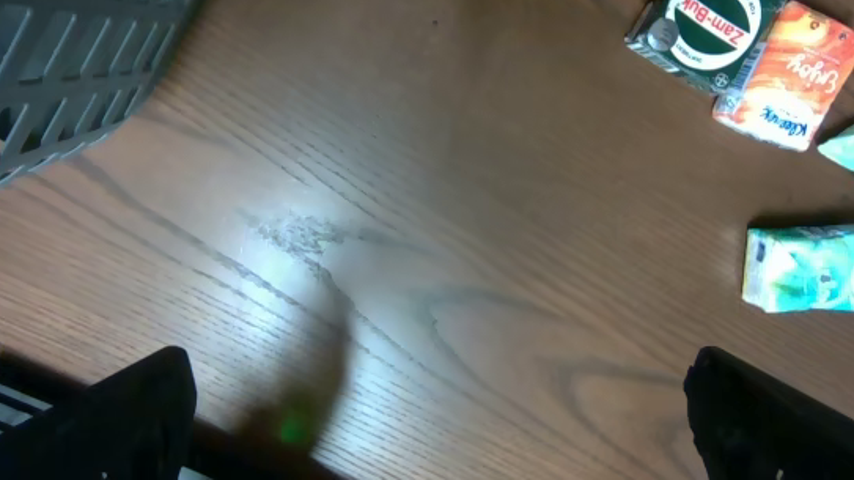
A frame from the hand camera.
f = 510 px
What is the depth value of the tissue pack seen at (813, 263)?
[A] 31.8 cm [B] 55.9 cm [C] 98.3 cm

[A] 31.8 cm

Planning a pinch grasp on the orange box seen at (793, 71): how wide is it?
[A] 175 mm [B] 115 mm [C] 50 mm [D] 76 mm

[C] 50 mm

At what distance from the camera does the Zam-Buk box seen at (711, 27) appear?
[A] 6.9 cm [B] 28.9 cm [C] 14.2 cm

[B] 28.9 cm

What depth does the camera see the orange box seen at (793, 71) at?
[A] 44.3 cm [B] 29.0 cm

[B] 29.0 cm

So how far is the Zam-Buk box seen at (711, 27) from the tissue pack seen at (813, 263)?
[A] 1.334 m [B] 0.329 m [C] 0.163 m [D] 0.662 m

[C] 0.163 m

